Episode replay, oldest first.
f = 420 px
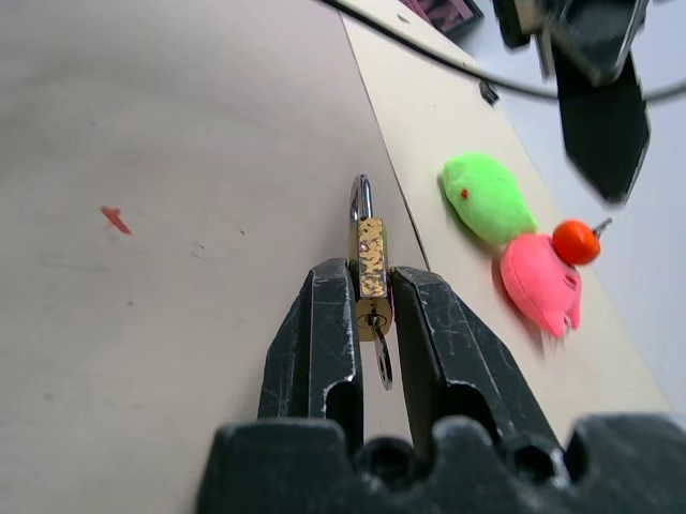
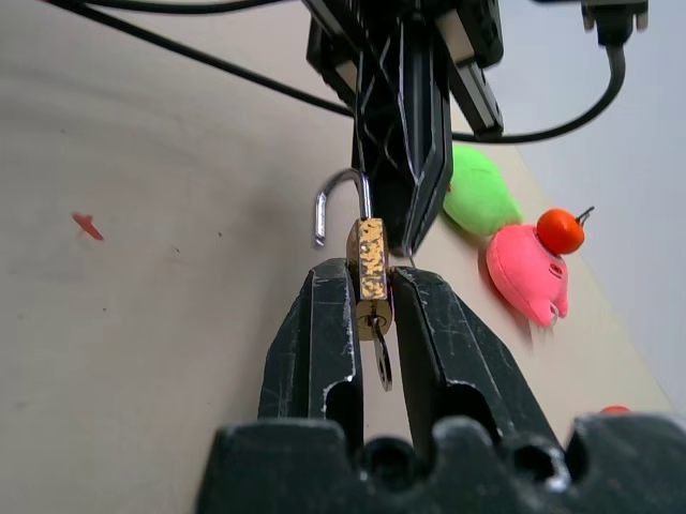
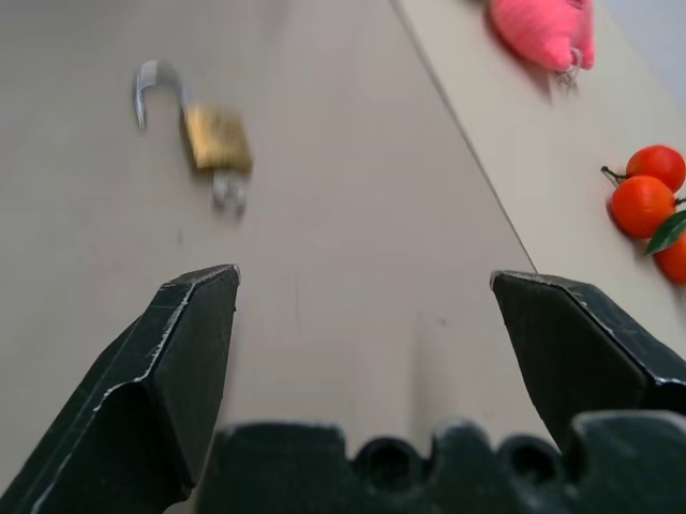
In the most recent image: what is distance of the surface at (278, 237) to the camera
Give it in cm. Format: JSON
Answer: {"answer_cm": 14.8}
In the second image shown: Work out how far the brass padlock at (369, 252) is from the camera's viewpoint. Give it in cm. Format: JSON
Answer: {"answer_cm": 9.9}
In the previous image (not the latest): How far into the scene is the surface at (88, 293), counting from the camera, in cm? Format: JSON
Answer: {"answer_cm": 15.7}
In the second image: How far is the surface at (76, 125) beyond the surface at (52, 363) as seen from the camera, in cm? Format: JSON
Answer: {"answer_cm": 5.2}
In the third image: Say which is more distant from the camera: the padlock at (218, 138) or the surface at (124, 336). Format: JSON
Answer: {"answer": "padlock at (218, 138)"}
